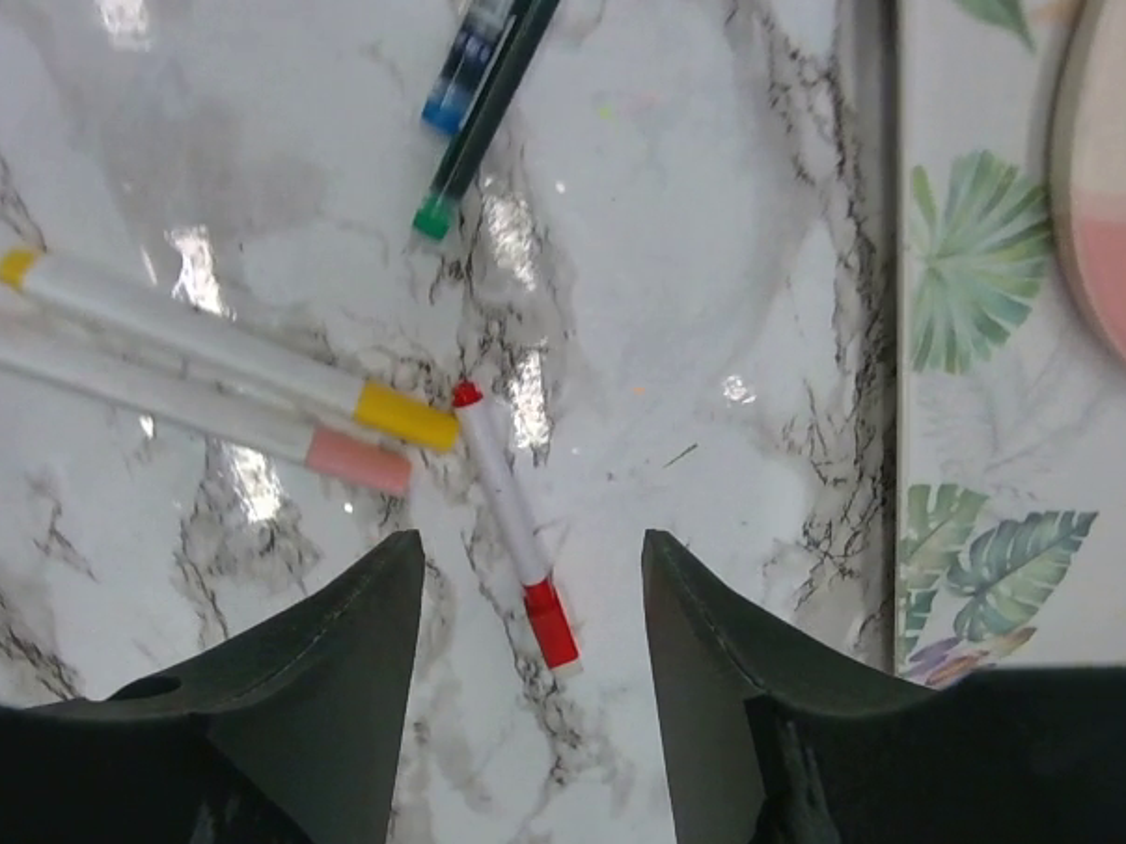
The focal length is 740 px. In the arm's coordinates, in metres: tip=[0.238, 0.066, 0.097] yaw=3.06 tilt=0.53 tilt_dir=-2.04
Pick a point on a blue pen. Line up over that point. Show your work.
Blue pen: pixel (483, 38)
Going straight down, the gripper lands at: (480, 414)
Offset right in the image: about 0.005 m
Offset up in the image: about 0.103 m
Image right, in the arm's axes = (cos(yaw), sin(yaw)) = (cos(3.06), sin(3.06)) = (-0.997, 0.082)
Image up, in the arm's axes = (-sin(yaw), cos(yaw)) = (-0.082, -0.997)
Move = offset right * image right + offset up * image up = 0.005 * (-0.997, 0.082) + 0.103 * (-0.082, -0.997) = (-0.013, -0.102) m
Goal = tip + move = (0.238, 0.066) + (-0.013, -0.102) = (0.225, -0.036) m
Length of the move = sqrt((-0.013)^2 + (-0.102)^2) = 0.103 m
Lined up before moving (within 0.02 m)? 0.103 >= 0.02, so no
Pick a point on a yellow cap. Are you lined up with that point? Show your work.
Yellow cap: pixel (388, 410)
Going straight down, the gripper lands at: (480, 414)
Offset right in the image: about -0.028 m
Offset up in the image: about 0.006 m
Image right, in the arm's axes = (cos(yaw), sin(yaw)) = (cos(3.06), sin(3.06)) = (-0.997, 0.082)
Image up, in the arm's axes = (-sin(yaw), cos(yaw)) = (-0.082, -0.997)
Move = offset right * image right + offset up * image up = -0.028 * (-0.997, 0.082) + 0.006 * (-0.082, -0.997) = (0.027, -0.008) m
Goal = tip + move = (0.238, 0.066) + (0.027, -0.008) = (0.265, 0.058) m
Length of the move = sqrt(0.027^2 + (-0.008)^2) = 0.028 m
Lined up (within 0.02 m)? 0.028 >= 0.02, so no
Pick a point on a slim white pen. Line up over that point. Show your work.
Slim white pen: pixel (90, 293)
Going straight down, the gripper lands at: (480, 414)
Offset right in the image: about -0.101 m
Offset up in the image: about 0.043 m
Image right, in the arm's axes = (cos(yaw), sin(yaw)) = (cos(3.06), sin(3.06)) = (-0.997, 0.082)
Image up, in the arm's axes = (-sin(yaw), cos(yaw)) = (-0.082, -0.997)
Move = offset right * image right + offset up * image up = -0.101 * (-0.997, 0.082) + 0.043 * (-0.082, -0.997) = (0.097, -0.051) m
Goal = tip + move = (0.238, 0.066) + (0.097, -0.051) = (0.335, 0.015) m
Length of the move = sqrt(0.097^2 + (-0.051)^2) = 0.110 m
Lined up before moving (within 0.02 m)? 0.110 >= 0.02, so no
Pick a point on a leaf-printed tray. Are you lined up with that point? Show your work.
Leaf-printed tray: pixel (1026, 476)
Going straight down, the gripper lands at: (480, 414)
Offset right in the image: about 0.203 m
Offset up in the image: about -0.040 m
Image right, in the arm's axes = (cos(yaw), sin(yaw)) = (cos(3.06), sin(3.06)) = (-0.997, 0.082)
Image up, in the arm's axes = (-sin(yaw), cos(yaw)) = (-0.082, -0.997)
Move = offset right * image right + offset up * image up = 0.203 * (-0.997, 0.082) + (-0.040) * (-0.082, -0.997) = (-0.199, 0.057) m
Goal = tip + move = (0.238, 0.066) + (-0.199, 0.057) = (0.039, 0.123) m
Length of the move = sqrt((-0.199)^2 + 0.057^2) = 0.207 m
Lined up (within 0.02 m)? 0.207 >= 0.02, so no
